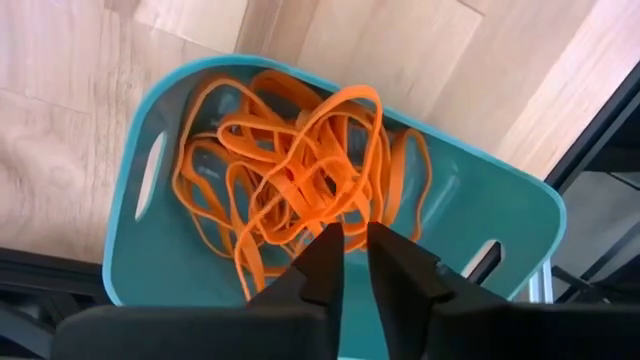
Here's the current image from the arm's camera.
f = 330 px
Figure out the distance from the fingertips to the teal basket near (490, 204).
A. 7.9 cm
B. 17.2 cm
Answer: A
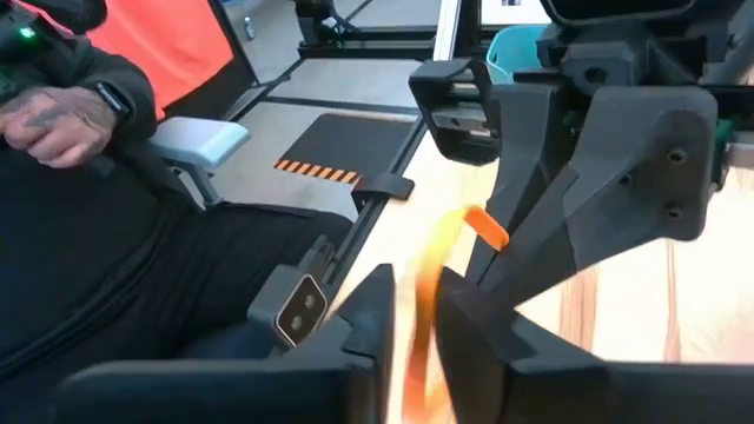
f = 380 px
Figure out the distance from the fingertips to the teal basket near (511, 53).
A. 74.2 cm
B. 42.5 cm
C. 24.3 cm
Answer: B
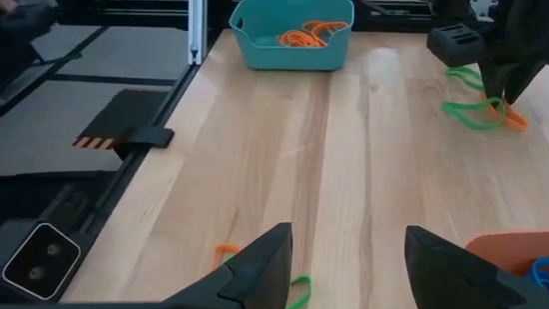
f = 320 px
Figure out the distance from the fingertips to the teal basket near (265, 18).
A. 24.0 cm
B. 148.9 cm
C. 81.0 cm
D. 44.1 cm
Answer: D
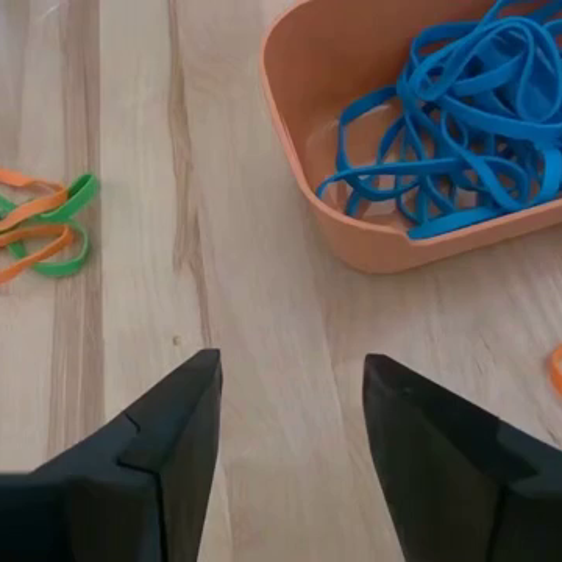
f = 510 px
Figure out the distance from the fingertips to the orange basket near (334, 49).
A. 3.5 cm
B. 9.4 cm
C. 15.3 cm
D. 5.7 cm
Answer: C
